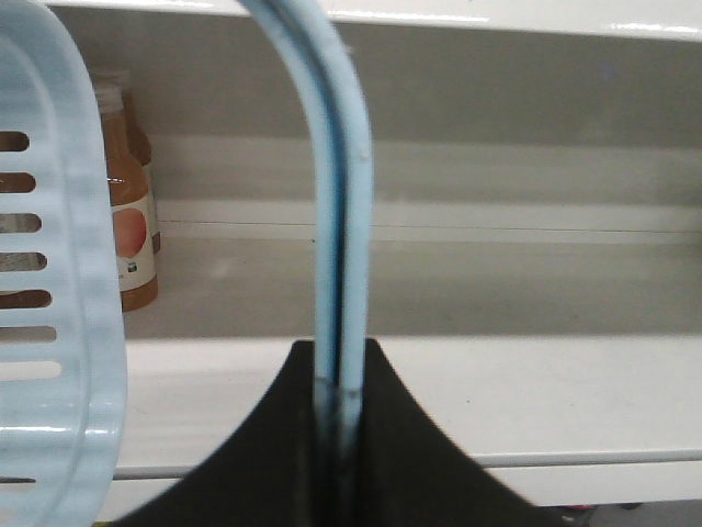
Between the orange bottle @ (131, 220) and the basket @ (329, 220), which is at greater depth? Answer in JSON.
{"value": "orange bottle"}

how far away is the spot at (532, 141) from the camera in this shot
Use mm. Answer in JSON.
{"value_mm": 627}

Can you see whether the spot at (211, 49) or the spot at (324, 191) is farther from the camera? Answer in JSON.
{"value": "spot at (211, 49)"}

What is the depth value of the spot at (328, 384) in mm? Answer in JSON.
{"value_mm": 97}

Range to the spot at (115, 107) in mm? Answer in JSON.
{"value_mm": 491}

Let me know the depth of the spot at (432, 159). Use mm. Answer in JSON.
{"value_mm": 631}

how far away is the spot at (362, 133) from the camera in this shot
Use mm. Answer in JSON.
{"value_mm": 92}

